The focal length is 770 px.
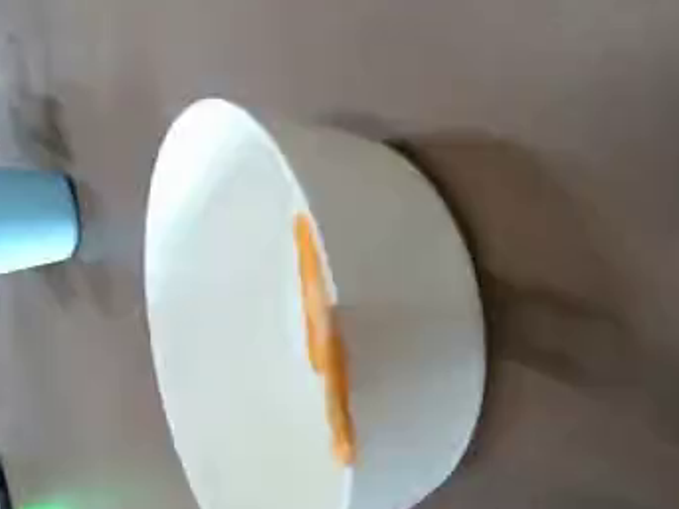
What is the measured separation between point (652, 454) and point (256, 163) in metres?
0.12

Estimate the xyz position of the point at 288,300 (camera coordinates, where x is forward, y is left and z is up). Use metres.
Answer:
(0.235, 0.015, -0.014)

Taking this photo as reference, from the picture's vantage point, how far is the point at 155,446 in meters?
0.42

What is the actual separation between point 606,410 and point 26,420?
77.3 cm

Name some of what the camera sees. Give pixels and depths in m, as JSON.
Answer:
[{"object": "brush", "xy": [325, 335], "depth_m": 0.137}, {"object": "plate", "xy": [220, 365], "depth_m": 0.235}]

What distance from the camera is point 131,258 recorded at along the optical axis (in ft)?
1.36

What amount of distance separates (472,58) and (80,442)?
514 millimetres

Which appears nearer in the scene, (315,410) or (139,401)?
(315,410)

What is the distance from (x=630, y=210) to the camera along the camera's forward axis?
0.456ft

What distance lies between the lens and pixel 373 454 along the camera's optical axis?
5.85 inches

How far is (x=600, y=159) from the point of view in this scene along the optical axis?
144mm

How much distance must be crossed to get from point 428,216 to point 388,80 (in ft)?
0.15

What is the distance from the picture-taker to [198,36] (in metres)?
0.30

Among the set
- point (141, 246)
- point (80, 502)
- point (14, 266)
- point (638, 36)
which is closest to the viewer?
point (638, 36)

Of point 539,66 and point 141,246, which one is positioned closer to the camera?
point 539,66

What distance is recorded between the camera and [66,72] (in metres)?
0.49

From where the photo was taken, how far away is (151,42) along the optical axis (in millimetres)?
348

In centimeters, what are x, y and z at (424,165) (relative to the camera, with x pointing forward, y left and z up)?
(19.0, -2.1, 2.2)
